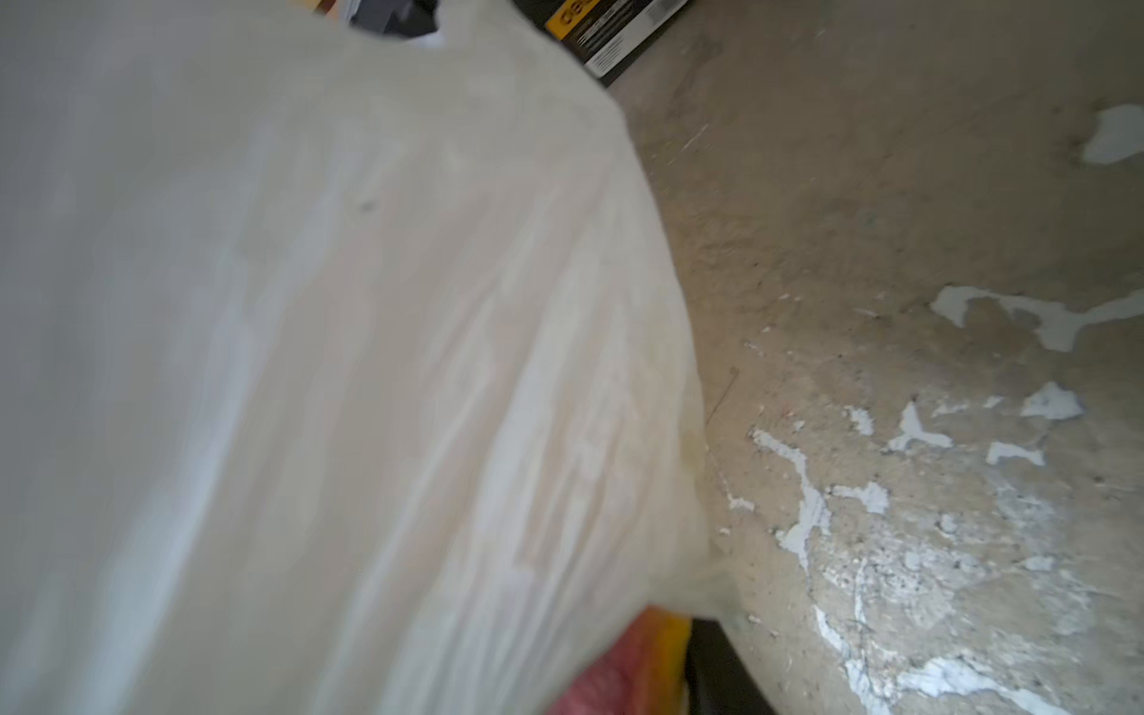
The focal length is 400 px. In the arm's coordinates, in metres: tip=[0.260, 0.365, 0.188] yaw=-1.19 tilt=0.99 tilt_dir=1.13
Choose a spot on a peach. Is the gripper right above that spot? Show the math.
Peach: at (625, 668)
Going straight down, the gripper lands at: (812, 506)
Gap right in the image ≈ 0.025 m, ignoring height (the point only appears left of the landing spot because of the viewpoint)
Gap up in the image ≈ -0.004 m
Image right, in the arm's axes = (cos(yaw), sin(yaw)) = (cos(-1.19), sin(-1.19)) = (0.372, -0.928)
Image up, in the arm's axes = (-sin(yaw), cos(yaw)) = (0.928, 0.372)
Move = gap right × image right + gap up × image up = 0.025 × (0.372, -0.928) + (-0.004) × (0.928, 0.372) = (0.006, -0.025) m
Goal = tip + move = (0.260, 0.365) + (0.006, -0.025) = (0.266, 0.340) m
Distance to move = √(0.006² + (-0.025)²) = 0.026 m
Lined up (within 0.02 m)? 0.026 ≥ 0.02, so no
